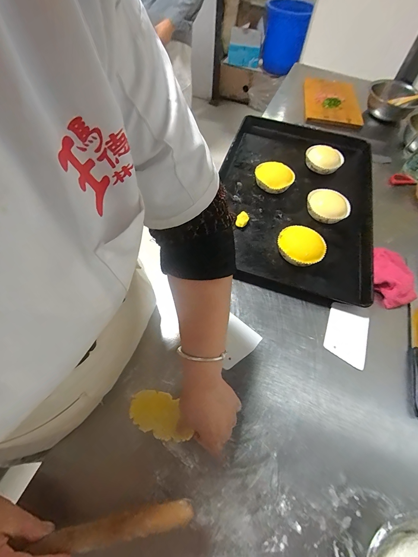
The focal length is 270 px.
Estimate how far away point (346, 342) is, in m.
0.53
